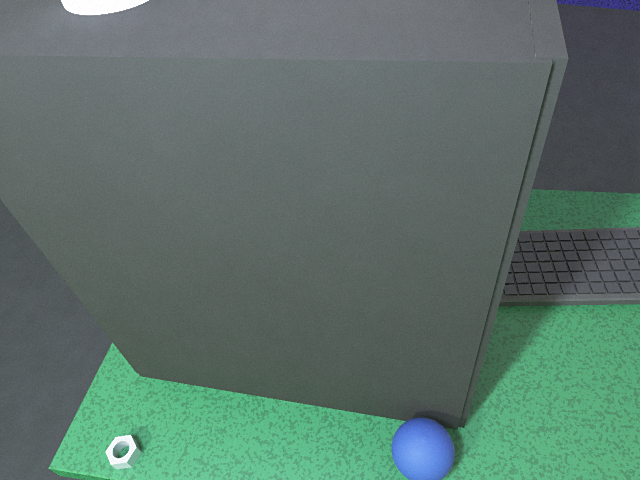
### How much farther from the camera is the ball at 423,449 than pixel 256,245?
~105 millimeters

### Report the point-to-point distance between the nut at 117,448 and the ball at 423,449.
~362 millimeters

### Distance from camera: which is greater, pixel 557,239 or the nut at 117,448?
pixel 557,239

